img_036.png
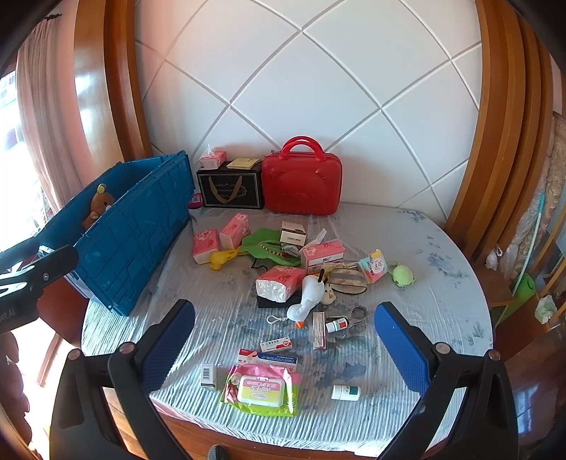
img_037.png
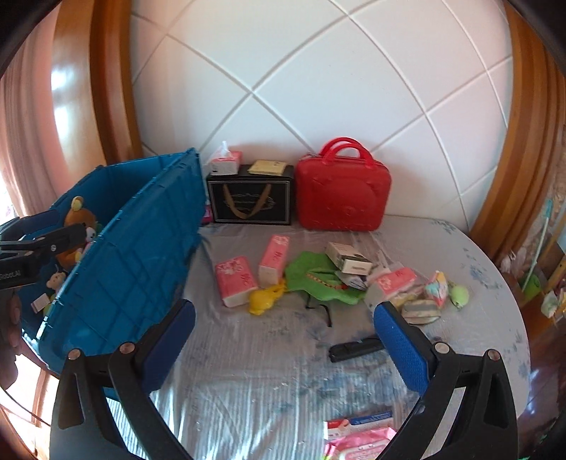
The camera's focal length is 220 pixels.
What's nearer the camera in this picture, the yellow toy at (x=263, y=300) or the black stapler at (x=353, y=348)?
the black stapler
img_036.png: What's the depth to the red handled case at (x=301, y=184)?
76.1 centimeters
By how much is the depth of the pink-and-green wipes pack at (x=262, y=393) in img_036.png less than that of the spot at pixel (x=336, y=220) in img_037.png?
31.1 centimeters
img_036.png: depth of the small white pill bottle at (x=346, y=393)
35.3 centimeters
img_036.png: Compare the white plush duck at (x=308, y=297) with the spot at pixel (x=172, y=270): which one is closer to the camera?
the white plush duck at (x=308, y=297)
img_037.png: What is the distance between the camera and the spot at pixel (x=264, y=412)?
31.6 centimeters
